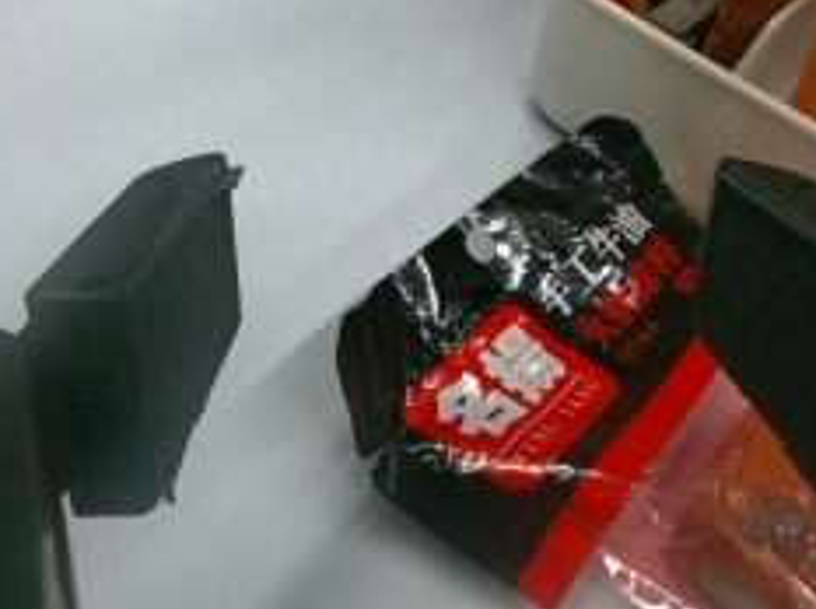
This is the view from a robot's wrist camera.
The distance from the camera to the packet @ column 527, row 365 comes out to seven inches.
